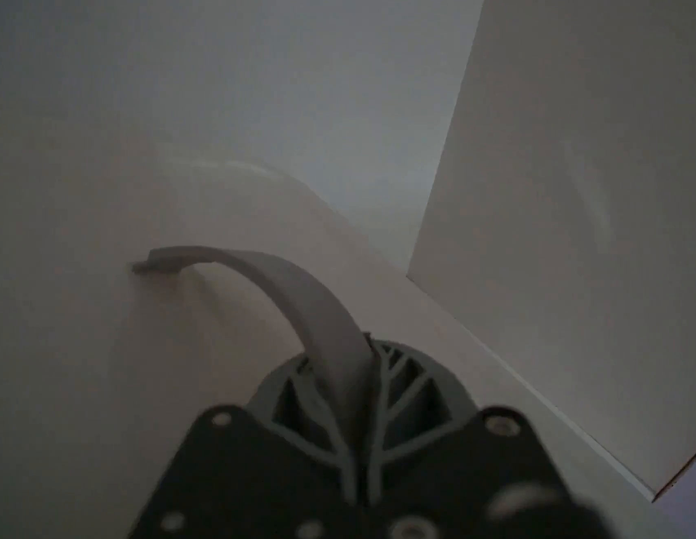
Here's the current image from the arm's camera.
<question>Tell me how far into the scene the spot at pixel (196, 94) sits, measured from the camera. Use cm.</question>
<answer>About 40.0 cm.</answer>
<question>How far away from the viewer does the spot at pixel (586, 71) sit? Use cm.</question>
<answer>41.8 cm, roughly.</answer>
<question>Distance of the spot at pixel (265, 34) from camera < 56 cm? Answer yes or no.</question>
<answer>yes</answer>
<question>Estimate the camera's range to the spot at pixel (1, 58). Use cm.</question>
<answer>About 28.6 cm.</answer>
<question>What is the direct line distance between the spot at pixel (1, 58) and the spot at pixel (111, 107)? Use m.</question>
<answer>Looks like 0.110 m.</answer>
